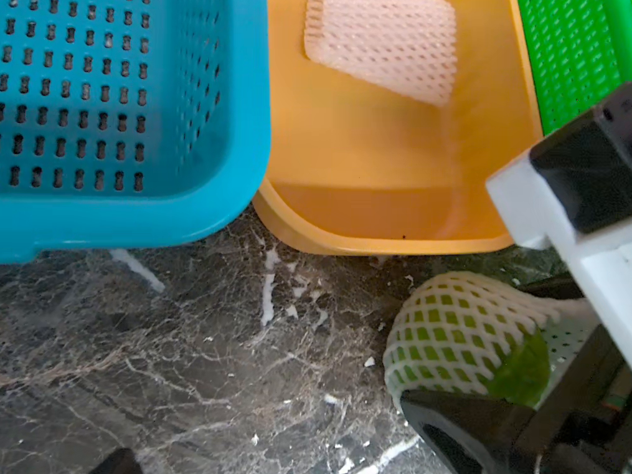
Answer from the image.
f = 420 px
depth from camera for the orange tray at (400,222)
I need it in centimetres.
25.8 cm
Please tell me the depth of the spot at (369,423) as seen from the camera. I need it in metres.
0.228 m
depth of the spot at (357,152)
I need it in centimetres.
26.1 cm
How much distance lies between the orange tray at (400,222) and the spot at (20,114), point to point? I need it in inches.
8.2 in
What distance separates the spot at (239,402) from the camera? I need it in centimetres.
21.4 cm
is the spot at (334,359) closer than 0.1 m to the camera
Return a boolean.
false
